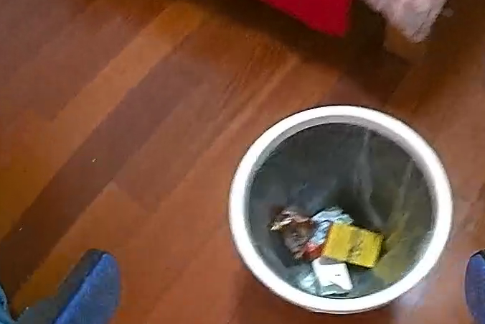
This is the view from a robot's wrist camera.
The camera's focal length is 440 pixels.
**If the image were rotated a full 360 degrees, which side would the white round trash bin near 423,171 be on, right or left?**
Right.

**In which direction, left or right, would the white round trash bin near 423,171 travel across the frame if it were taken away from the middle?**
Right.

